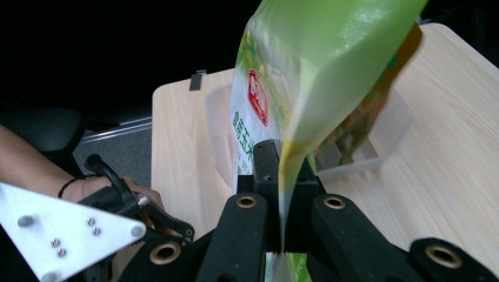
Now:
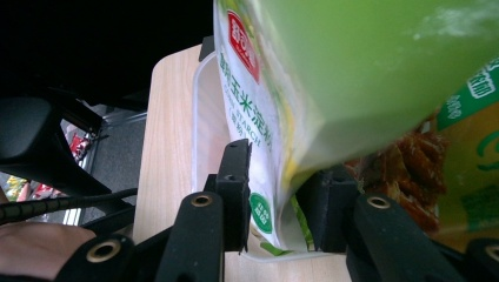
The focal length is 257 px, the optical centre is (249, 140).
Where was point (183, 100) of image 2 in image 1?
[179, 116]
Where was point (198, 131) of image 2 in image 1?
[211, 127]
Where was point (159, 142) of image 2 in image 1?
[164, 143]
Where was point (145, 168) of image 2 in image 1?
[155, 159]
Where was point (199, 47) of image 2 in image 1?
[189, 81]
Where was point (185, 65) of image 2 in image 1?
[178, 93]
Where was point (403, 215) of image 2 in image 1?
on the gripper
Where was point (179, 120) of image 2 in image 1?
[178, 129]
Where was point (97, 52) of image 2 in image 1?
[67, 74]
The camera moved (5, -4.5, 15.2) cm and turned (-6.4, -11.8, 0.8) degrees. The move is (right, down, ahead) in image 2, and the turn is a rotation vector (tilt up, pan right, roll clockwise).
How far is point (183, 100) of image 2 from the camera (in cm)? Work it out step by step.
In image 1: (179, 116)
Lens distortion: small
Without the rotation = (179, 116) rotated by (6.4, 11.8, -0.8) degrees = (232, 88)
Shift in x = 232 - 183 = 49 px
Pixels from centre = 232 - 249 = -17 px
Depth = (focal length × move right - pixels from centre × move ahead) / shift = (257 × 5 - (-17) × 15.2) / 49 = (1285 - (-258.4)) / 49 = 1543.4 / 49 = 31.5 cm
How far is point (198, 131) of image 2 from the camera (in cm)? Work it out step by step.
In image 1: (211, 127)
Lens distortion: small
Without the rotation = (211, 127) rotated by (6.4, 11.8, -0.8) degrees = (264, 98)
Shift in x = 264 - 198 = 66 px
Pixels from centre = 264 - 249 = 15 px
Depth = (focal length × move right - pixels from centre × move ahead) / shift = (257 × 5 - 15 × 15.2) / 66 = (1285 - 228) / 66 = 1057 / 66 = 16.0 cm
